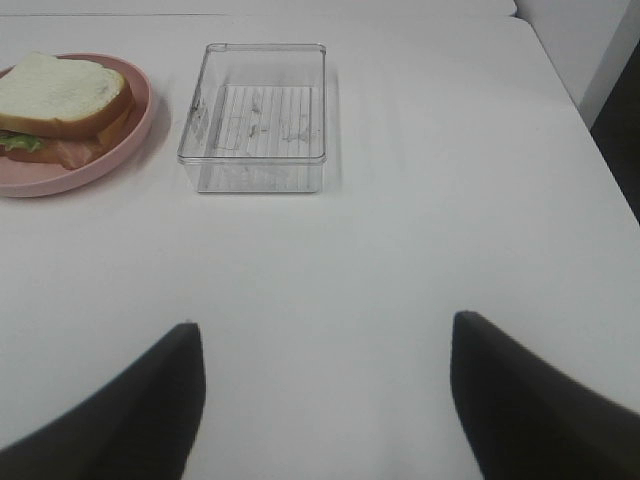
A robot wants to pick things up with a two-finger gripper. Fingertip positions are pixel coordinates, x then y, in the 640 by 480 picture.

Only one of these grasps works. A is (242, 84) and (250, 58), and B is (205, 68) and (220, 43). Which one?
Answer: A

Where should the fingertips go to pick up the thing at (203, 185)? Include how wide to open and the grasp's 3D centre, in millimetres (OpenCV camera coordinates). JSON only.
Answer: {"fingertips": [[180, 117], [224, 117]], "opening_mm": 45, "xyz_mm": [-121, -106, 512]}

